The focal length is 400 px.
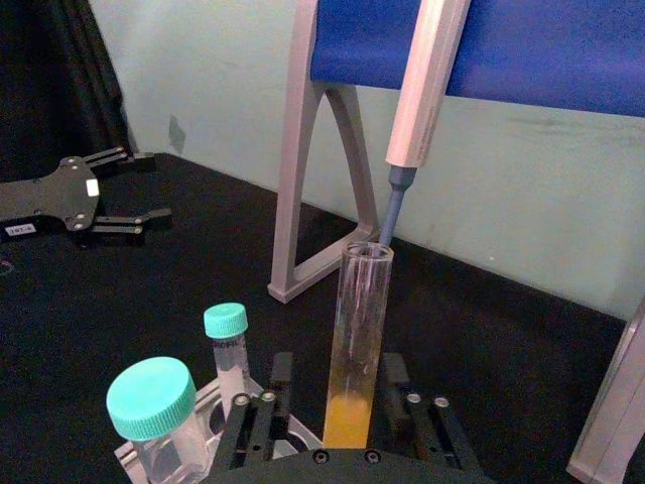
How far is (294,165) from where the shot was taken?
347 mm

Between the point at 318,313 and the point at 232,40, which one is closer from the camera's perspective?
the point at 318,313

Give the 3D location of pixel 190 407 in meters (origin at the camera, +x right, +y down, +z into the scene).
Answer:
(-0.056, 0.072, 0.171)

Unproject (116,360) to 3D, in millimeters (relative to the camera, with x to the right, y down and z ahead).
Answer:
(-177, 103, 342)

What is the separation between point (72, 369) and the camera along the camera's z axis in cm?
33.6

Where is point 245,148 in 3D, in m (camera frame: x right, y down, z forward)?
(-0.122, -0.153, 0.647)

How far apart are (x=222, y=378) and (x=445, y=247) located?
0.32 meters

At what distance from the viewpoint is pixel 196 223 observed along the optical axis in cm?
55.3

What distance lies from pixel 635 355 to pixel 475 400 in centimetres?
11.5

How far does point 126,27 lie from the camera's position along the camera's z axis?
73.3cm

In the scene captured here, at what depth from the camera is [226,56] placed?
0.58 metres

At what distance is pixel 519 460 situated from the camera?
0.828 ft

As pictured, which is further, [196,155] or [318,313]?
[196,155]

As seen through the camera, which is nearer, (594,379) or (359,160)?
(594,379)

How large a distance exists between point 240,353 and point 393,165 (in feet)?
0.48

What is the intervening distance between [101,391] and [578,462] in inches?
13.39

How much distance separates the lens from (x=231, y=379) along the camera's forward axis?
8.16 inches

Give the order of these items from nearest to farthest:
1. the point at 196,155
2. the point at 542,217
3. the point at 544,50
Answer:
the point at 544,50 < the point at 542,217 < the point at 196,155

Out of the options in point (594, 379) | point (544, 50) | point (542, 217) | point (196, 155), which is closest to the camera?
point (544, 50)

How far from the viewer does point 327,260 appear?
0.44 metres

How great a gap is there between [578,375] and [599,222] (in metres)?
0.13

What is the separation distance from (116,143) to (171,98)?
26.2cm

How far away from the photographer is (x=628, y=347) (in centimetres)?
20.9
